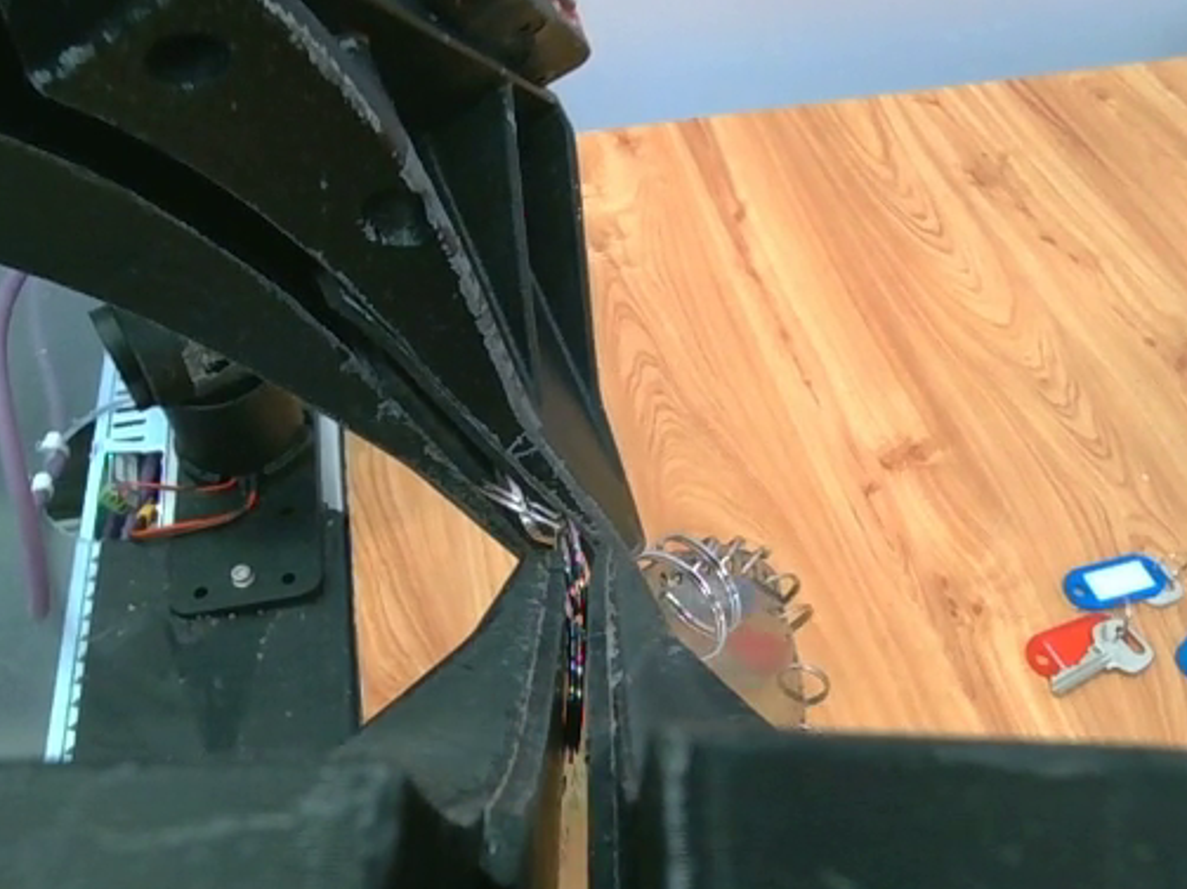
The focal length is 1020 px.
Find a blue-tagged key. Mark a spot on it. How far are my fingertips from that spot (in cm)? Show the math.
Where the fingertips would meet: pixel (534, 579), depth ≈ 14.9 cm
Blue-tagged key: pixel (1131, 578), depth ≈ 46.4 cm
Forward = object depth − fingertip depth = 46.4 − 14.9 = 31.5 cm
Right of the fingertips ≈ 26.3 cm
Down from the fingertips ≈ 3.8 cm
Distance = √(forward² + right² + down²) = √(31.5² + 26.3² + 3.8²) = 41.2 cm
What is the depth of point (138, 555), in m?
0.485
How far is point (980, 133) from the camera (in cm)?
69.8
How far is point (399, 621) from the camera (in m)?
0.464
